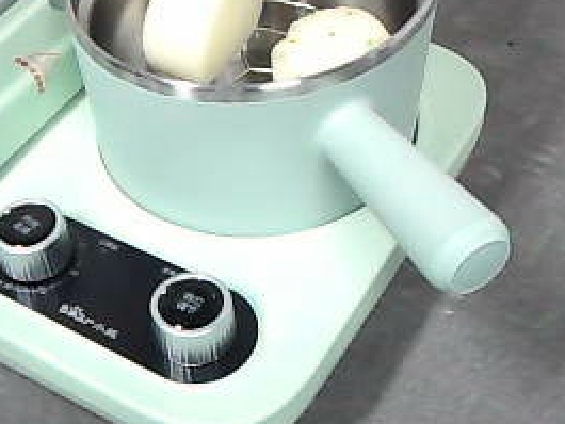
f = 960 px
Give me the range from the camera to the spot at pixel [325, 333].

0.389m

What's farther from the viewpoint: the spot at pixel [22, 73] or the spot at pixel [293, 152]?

the spot at pixel [22, 73]

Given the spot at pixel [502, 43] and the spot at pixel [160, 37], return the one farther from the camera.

the spot at pixel [502, 43]

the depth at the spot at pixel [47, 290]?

0.402m

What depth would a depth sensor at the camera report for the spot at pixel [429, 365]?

0.443m

